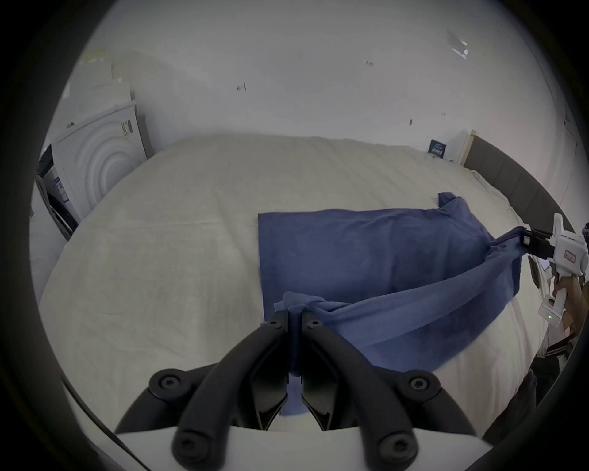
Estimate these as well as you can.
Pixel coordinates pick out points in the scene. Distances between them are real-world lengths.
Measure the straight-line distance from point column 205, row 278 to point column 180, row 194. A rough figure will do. 25 cm
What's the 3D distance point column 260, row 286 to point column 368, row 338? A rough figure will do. 14 cm
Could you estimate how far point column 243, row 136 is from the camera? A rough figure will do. 73 cm
